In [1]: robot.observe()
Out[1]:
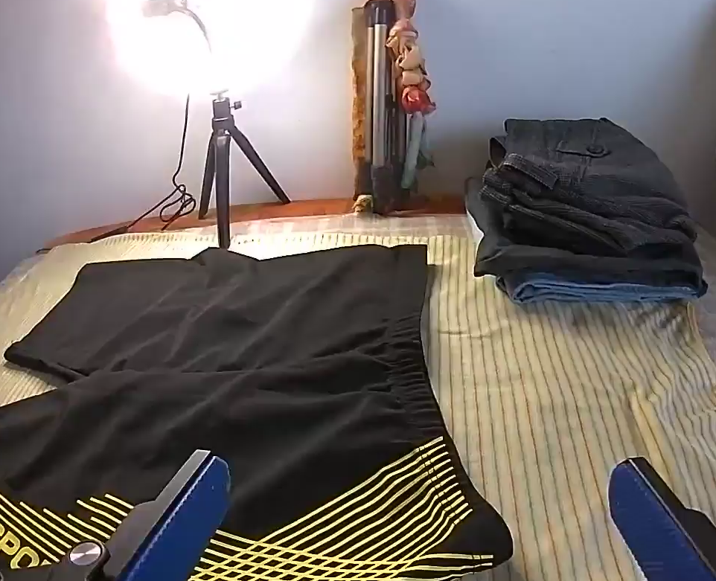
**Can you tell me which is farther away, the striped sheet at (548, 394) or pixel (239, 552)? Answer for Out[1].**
the striped sheet at (548, 394)

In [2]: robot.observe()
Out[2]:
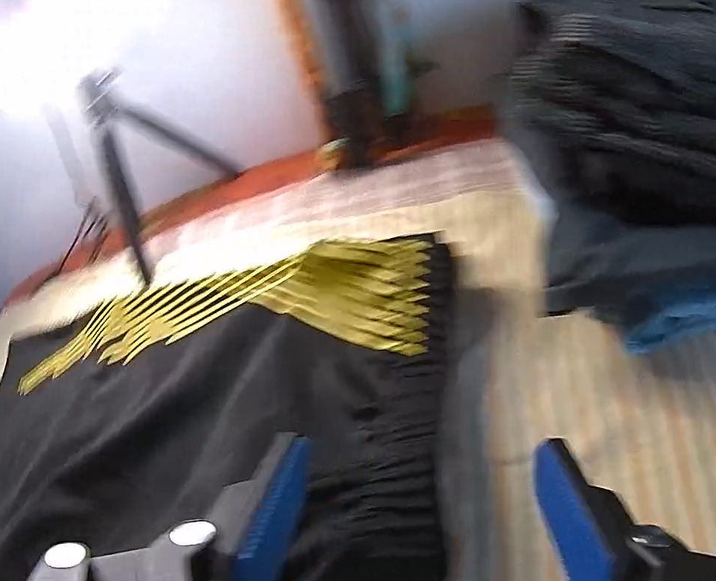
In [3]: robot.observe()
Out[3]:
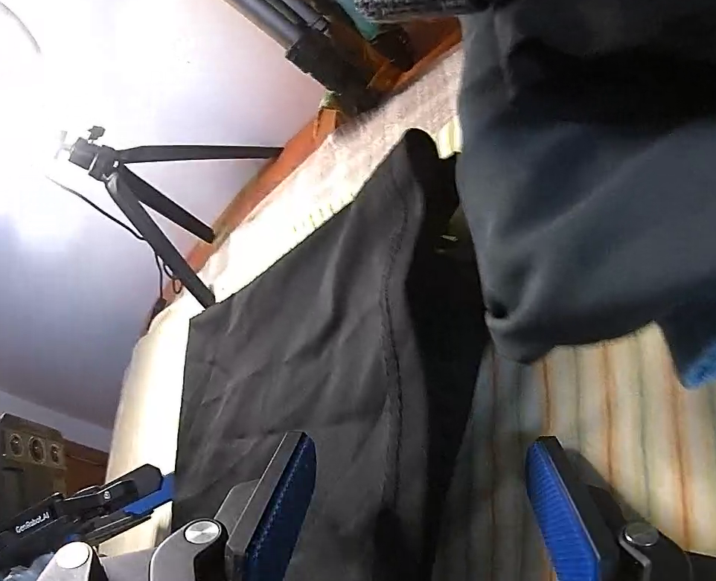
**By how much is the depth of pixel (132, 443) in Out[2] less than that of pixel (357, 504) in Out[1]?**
4 cm

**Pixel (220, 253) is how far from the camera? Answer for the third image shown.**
roughly 42 cm

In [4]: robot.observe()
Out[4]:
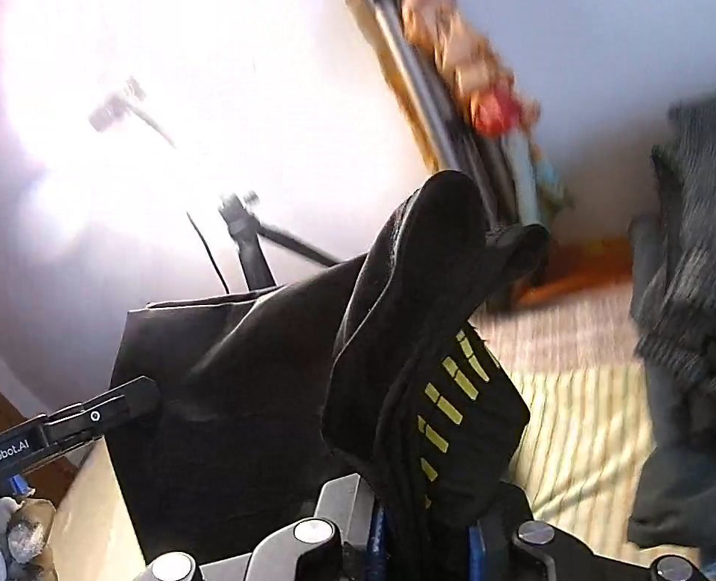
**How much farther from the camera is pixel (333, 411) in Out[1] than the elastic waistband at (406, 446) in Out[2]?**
15 cm

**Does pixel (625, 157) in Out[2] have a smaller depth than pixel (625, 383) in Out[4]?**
yep

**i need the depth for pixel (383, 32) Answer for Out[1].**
roughly 58 cm

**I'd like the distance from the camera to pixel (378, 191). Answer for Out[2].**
roughly 34 cm

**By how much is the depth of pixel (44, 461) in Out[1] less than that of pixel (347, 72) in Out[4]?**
10 cm

